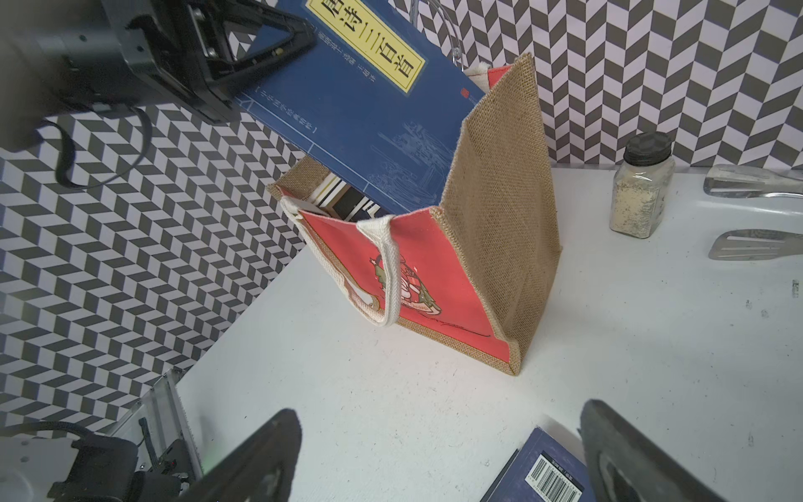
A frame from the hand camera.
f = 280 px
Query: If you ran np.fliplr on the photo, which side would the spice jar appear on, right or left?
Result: left
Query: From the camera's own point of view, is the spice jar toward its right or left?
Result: right
